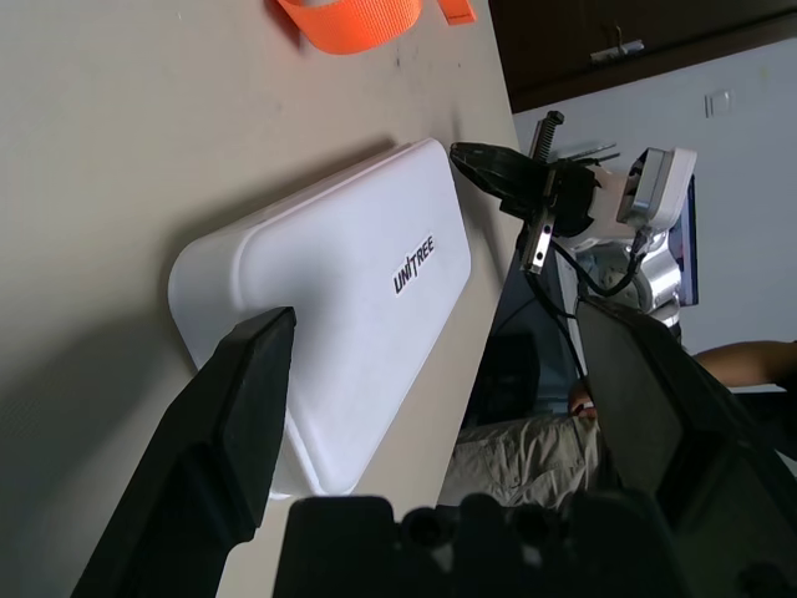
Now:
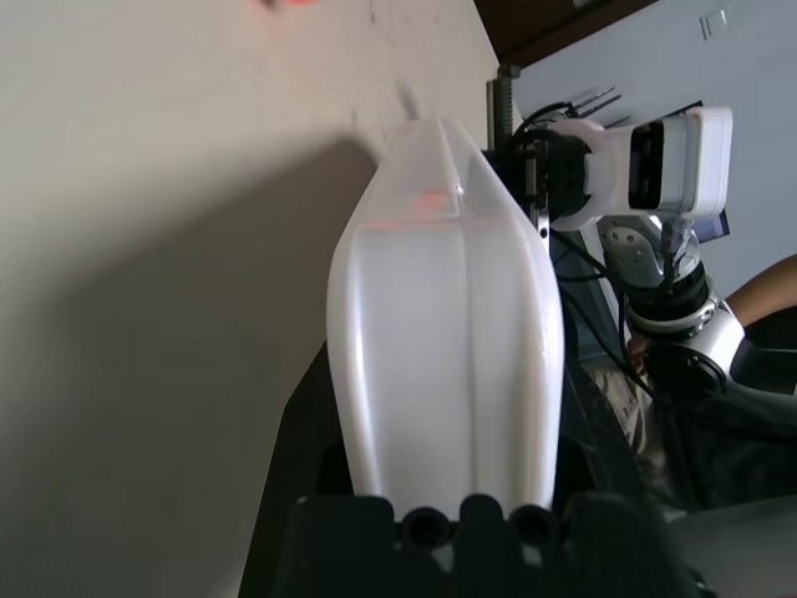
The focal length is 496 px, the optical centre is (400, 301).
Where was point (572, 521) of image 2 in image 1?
on the gripper
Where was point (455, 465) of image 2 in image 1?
out of view
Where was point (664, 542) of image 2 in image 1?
on the gripper
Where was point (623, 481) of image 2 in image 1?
on the gripper
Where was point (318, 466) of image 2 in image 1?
on the gripper
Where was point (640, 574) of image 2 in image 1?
on the gripper
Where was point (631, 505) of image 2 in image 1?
on the gripper
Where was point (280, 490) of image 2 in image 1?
on the gripper
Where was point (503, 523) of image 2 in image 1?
on the gripper
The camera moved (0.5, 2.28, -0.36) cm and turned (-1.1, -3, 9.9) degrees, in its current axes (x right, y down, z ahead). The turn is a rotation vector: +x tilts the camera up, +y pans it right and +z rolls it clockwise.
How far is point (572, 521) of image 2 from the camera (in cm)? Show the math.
Same point in image 1: it moves with the camera, so can't triangulate
Depth by eye ≈ 6.1 cm
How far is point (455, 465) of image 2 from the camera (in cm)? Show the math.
Same point in image 1: out of view, so can't triangulate
Depth by eye ≈ 7.2 cm
